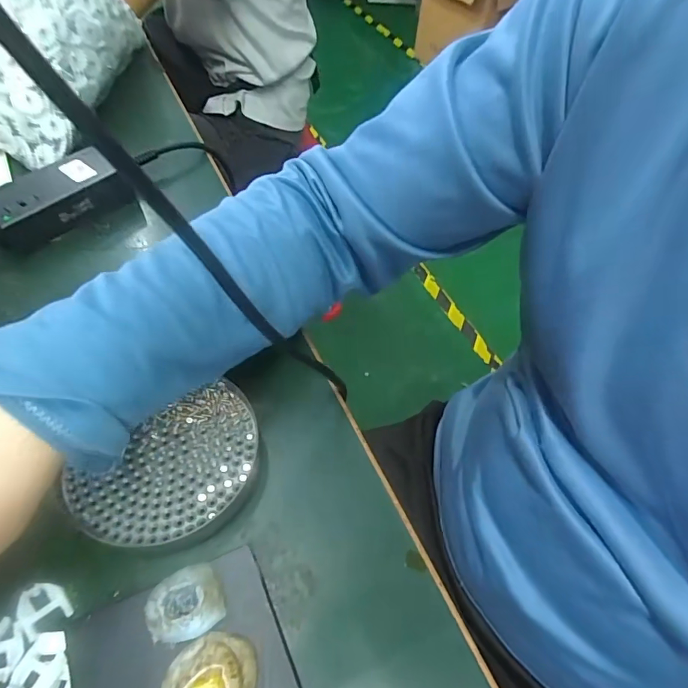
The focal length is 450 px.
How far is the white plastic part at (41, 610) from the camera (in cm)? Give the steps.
Endpoints: (15, 627), (67, 595)
Real size ≈ 3.1 cm
Apparent size = sqrt((67 - 15)^2 + (627 - 595)^2) = 61 px
Distance = focal length * real size / apparent size = 450 * 3.1 / 61 = 22.9 cm
